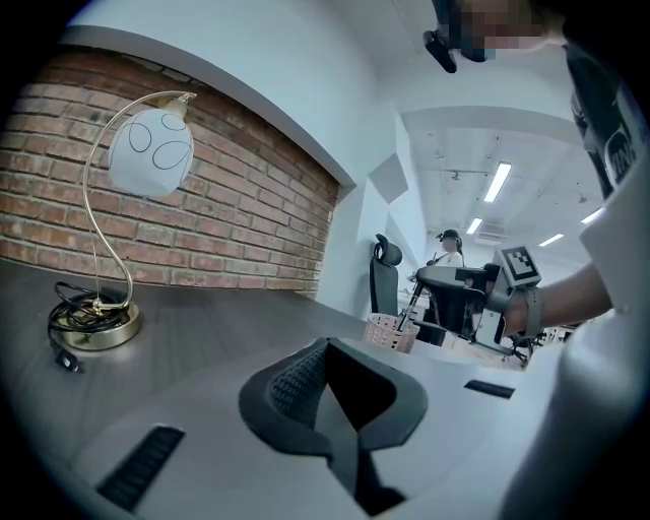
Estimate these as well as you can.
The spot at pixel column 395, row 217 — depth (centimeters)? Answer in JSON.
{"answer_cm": 145.0}
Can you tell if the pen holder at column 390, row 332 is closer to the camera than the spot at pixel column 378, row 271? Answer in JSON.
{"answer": true}
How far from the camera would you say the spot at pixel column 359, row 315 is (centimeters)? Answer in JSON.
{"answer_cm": 97.1}
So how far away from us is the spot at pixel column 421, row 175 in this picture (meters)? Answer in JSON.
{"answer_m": 2.597}
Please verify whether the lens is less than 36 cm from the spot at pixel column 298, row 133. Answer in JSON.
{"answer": false}
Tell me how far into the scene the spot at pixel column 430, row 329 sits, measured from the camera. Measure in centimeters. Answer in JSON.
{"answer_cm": 90.1}
